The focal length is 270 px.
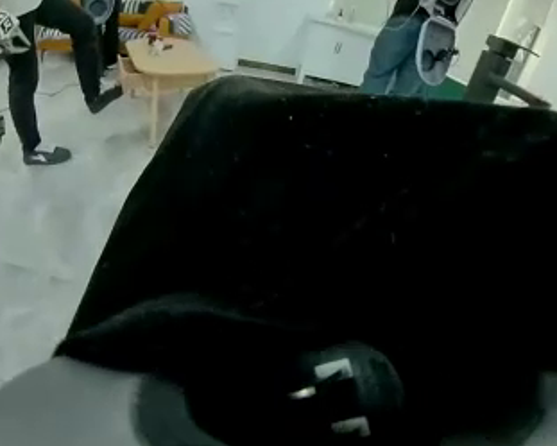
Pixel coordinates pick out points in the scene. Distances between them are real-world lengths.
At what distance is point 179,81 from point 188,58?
0.959 ft

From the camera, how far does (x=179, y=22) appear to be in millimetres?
2374

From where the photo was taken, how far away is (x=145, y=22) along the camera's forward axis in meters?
2.25

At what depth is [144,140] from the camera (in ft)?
5.29

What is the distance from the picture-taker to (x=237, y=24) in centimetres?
249.3

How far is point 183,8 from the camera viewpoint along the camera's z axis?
8.181 feet

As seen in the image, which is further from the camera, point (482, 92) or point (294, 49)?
point (294, 49)

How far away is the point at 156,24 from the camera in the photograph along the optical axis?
2.24 meters

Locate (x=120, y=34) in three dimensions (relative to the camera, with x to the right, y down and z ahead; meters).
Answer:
(-1.703, -1.790, 2.234)

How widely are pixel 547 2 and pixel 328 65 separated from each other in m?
3.87

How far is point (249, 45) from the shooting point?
2.88 metres

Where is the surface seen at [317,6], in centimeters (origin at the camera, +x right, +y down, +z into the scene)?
(35.9, -252.7, 252.5)

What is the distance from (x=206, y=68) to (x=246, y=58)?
1946 mm

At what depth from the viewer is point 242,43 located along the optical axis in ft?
9.37

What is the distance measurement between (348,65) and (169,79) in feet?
7.05

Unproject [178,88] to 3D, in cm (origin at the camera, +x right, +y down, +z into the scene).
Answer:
(-59.4, -72.9, 140.5)

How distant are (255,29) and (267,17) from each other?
21.3 cm

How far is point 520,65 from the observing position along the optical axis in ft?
9.07

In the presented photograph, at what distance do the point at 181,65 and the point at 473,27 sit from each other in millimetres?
3915
